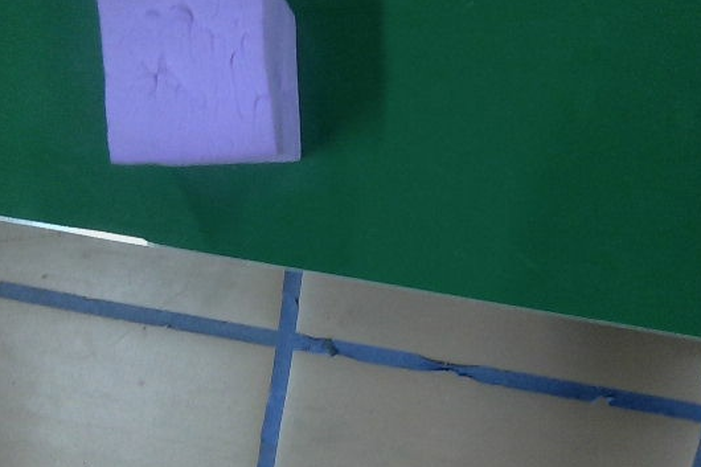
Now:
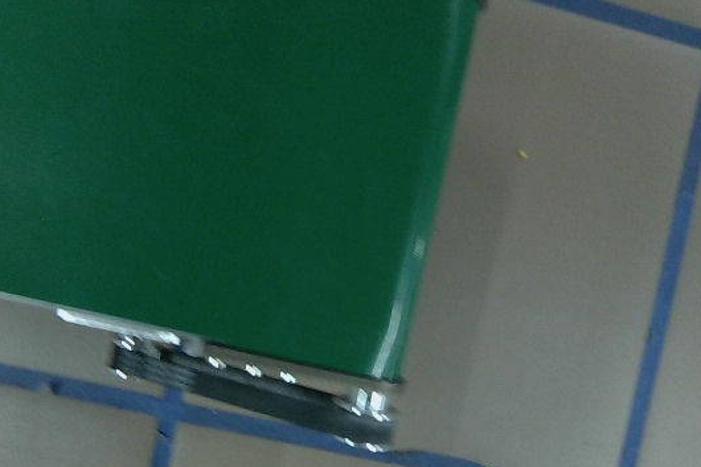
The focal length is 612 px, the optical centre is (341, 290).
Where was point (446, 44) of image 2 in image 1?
out of view
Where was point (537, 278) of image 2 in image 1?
out of view
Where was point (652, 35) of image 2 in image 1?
out of view
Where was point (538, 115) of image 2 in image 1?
out of view
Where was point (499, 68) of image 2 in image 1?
out of view
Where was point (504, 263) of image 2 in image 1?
out of view
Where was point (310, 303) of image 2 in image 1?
out of view
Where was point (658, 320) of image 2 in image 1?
out of view
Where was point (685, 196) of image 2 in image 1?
out of view
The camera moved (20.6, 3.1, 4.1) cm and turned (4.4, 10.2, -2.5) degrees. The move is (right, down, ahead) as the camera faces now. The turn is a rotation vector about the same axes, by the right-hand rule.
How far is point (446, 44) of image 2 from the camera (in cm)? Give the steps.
Same point in image 1: out of view, so can't triangulate
Estimated depth: about 25.0 cm
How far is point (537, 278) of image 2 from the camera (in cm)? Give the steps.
Same point in image 1: out of view, so can't triangulate
Estimated depth: about 32.8 cm
